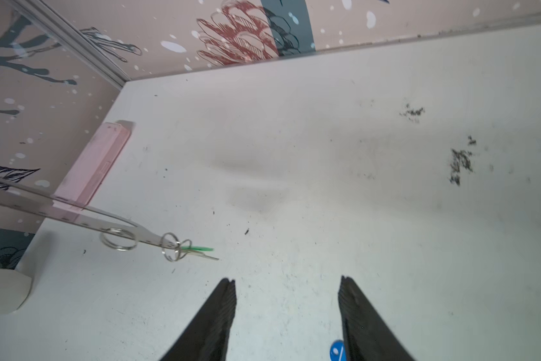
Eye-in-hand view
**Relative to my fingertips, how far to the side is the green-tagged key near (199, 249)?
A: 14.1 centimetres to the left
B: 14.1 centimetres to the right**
A

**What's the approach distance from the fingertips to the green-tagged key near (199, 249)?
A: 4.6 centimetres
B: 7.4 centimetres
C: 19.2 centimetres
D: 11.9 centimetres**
C

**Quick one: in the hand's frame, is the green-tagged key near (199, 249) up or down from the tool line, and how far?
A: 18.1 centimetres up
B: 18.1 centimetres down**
B

